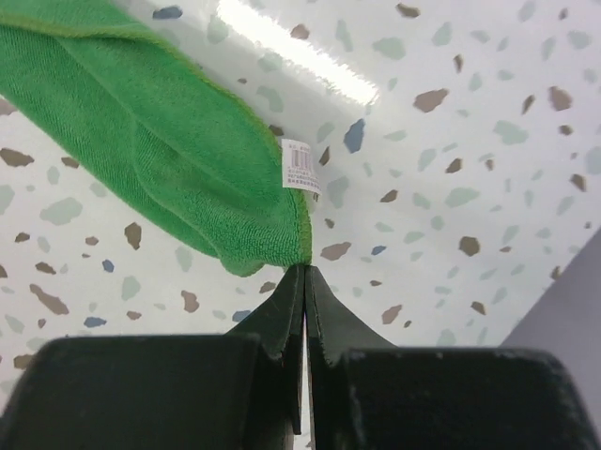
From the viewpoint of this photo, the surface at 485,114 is 9.6 in away.
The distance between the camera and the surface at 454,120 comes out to 9.6 in.
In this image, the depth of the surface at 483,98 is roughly 9.4 in.
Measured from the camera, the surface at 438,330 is 12.0 in away.
